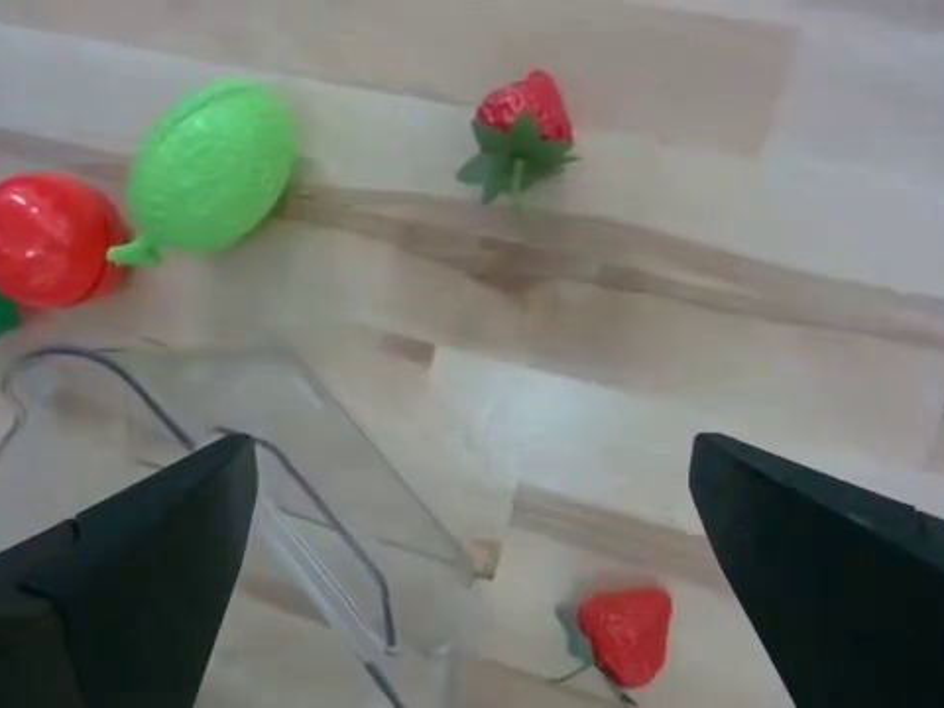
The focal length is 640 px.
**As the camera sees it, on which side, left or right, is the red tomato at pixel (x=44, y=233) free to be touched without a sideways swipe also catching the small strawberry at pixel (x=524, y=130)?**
left

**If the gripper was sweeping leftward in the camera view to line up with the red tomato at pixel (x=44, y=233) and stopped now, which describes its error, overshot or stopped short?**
stopped short

